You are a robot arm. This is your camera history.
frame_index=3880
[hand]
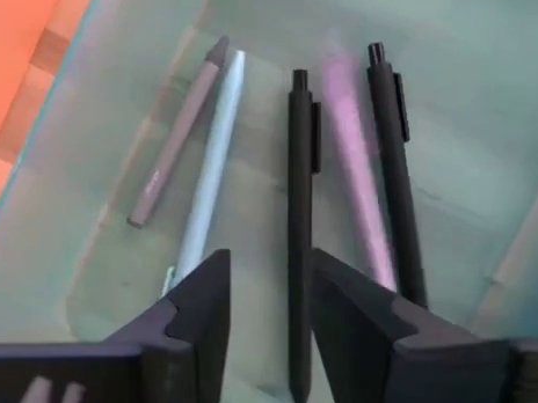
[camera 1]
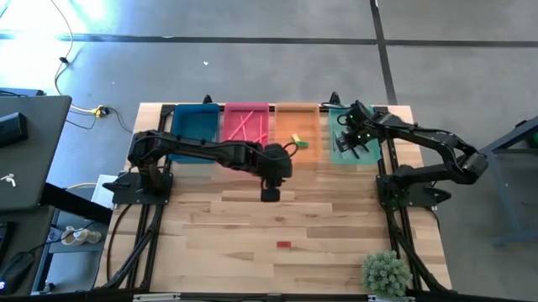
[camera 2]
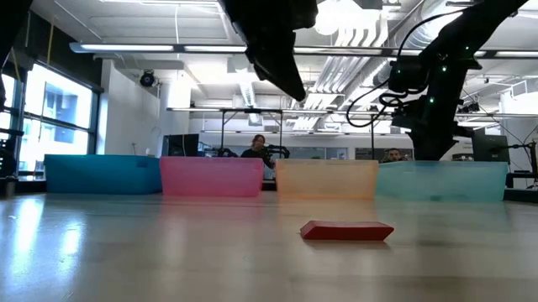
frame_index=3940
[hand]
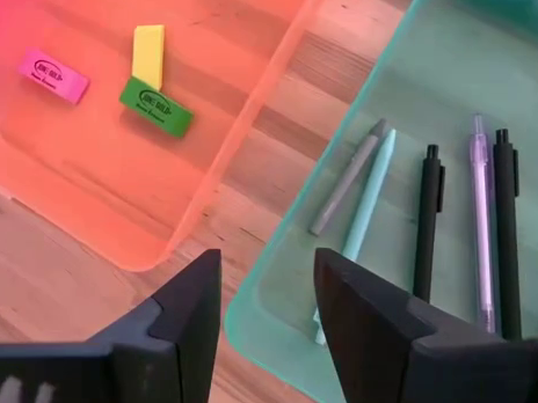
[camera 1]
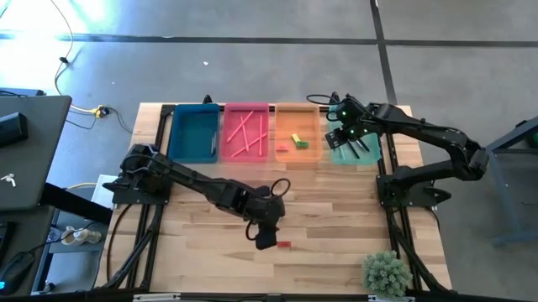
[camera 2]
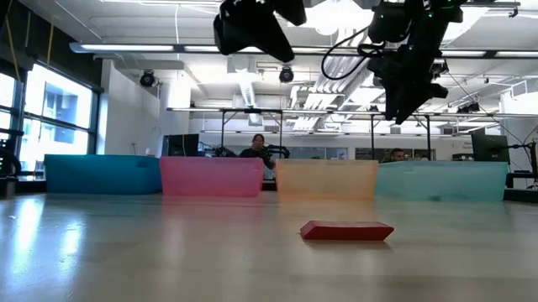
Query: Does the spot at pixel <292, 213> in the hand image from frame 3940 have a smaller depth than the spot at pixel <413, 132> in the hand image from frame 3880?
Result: no
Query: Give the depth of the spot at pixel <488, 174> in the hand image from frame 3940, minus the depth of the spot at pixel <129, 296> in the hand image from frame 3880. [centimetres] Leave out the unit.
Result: 8.7
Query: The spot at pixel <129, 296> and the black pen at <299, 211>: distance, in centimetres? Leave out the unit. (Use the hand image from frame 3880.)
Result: 8.5
